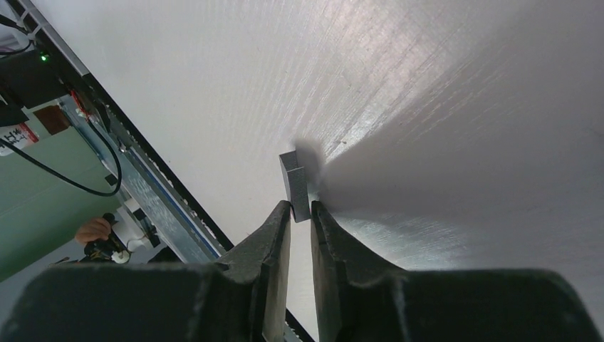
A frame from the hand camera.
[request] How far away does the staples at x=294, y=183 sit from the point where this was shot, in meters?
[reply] 0.136 meters
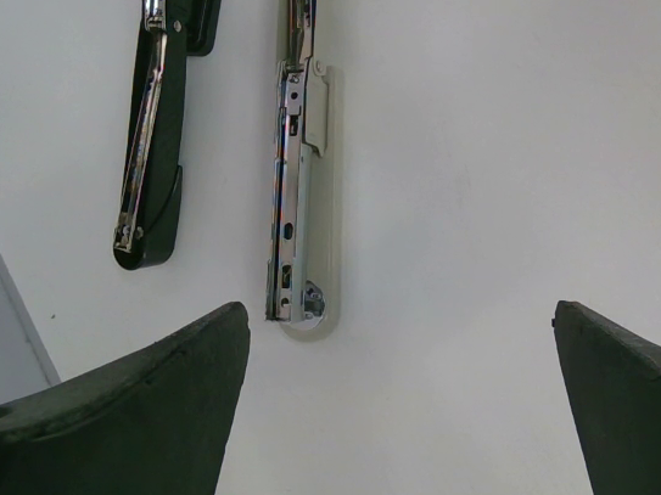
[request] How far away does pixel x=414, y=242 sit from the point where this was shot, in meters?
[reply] 0.277 meters
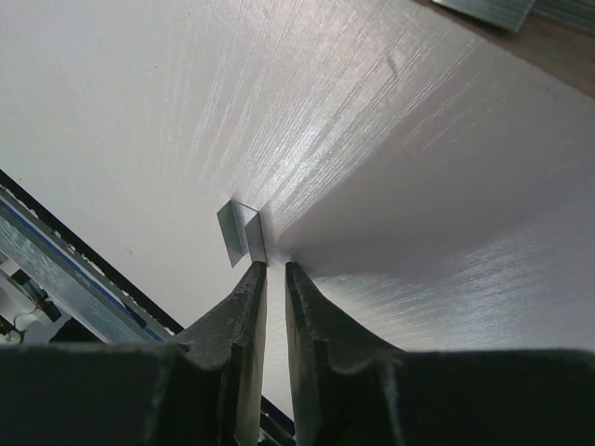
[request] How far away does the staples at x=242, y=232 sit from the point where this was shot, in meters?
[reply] 0.154 meters
